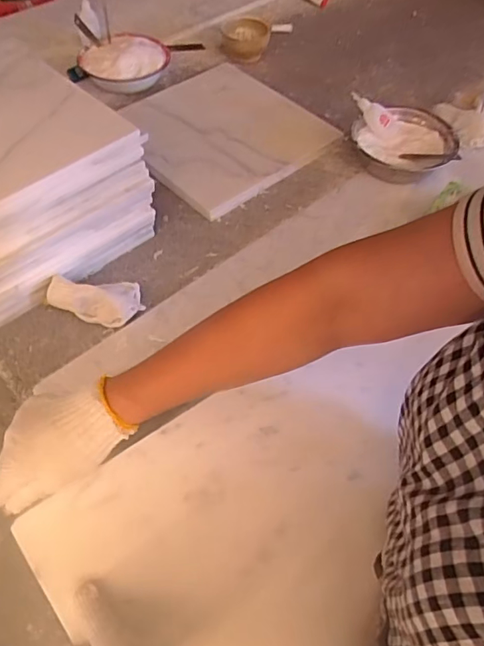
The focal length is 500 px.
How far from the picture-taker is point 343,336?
0.398 metres

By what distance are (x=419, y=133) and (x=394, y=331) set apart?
58.8 centimetres

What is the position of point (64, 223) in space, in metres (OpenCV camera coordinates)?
(-0.219, -0.122, 0.613)

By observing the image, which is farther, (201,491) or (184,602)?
(201,491)

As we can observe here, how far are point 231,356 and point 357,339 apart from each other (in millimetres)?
102

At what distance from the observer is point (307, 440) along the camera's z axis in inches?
21.09

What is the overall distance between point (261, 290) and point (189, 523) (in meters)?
0.232

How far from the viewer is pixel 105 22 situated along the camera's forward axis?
107.5cm

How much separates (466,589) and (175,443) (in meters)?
0.328

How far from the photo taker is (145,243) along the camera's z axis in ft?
2.381

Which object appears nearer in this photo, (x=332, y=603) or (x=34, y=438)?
(x=34, y=438)

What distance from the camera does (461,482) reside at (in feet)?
0.817

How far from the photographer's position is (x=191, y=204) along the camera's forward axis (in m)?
0.781

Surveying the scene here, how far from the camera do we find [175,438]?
1.629 feet

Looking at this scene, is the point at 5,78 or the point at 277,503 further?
the point at 5,78

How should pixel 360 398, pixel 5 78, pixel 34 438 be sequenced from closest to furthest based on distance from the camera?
pixel 34 438 < pixel 360 398 < pixel 5 78

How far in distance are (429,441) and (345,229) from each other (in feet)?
1.754

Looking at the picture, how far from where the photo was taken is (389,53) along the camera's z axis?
1080 mm

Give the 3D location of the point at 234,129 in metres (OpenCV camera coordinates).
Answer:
(-0.013, -0.327, 0.862)

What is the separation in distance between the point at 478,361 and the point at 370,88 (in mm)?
905

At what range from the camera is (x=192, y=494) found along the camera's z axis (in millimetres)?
477

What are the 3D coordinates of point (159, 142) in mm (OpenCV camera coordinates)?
(-136, -296, 831)

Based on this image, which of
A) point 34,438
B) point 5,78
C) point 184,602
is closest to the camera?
point 34,438
